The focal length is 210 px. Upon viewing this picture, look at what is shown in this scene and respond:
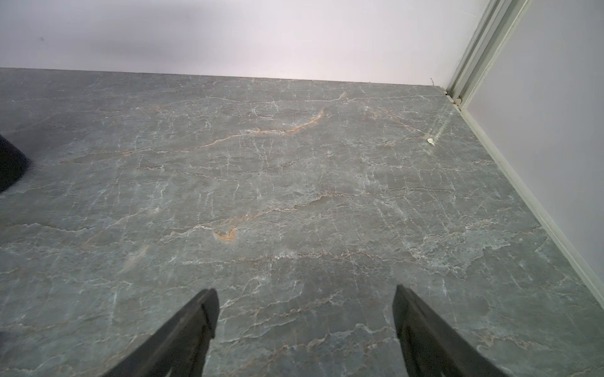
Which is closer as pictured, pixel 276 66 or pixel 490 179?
pixel 490 179

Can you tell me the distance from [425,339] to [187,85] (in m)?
0.449

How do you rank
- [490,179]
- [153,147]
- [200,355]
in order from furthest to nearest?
[153,147]
[490,179]
[200,355]

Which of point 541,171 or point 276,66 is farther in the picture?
point 276,66

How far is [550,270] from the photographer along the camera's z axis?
0.596ft

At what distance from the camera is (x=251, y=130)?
11.74 inches

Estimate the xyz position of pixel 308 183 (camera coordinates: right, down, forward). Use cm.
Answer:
(0.7, -0.1, 23.8)

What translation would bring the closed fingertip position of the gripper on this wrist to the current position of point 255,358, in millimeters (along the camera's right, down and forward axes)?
(-32, 59, 47)

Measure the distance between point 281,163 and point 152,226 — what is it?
0.145 m

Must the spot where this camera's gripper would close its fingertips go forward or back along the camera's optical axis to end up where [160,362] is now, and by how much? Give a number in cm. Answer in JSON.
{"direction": "back", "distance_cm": 3.1}

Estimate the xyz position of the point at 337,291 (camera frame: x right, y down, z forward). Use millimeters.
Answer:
(28, 80, 169)

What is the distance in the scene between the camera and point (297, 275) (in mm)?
176

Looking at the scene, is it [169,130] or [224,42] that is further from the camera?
[224,42]

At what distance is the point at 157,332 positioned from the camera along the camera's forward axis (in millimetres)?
70

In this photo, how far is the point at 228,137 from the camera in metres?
0.288

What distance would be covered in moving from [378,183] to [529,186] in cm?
23.5

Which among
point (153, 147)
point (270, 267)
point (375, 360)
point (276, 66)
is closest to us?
point (375, 360)

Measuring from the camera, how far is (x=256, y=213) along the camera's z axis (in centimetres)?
21.3

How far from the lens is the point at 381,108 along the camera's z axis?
342 mm

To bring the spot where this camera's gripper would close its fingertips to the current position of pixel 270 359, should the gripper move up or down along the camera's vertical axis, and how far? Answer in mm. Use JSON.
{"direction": "down", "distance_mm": 59}

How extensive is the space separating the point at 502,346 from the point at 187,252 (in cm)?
25.0

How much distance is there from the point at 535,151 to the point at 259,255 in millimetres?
388

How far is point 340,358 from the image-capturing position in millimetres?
143

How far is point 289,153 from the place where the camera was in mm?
269

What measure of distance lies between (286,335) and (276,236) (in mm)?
74

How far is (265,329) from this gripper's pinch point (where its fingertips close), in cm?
7.9

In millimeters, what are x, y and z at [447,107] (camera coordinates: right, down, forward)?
(237, -116, 346)
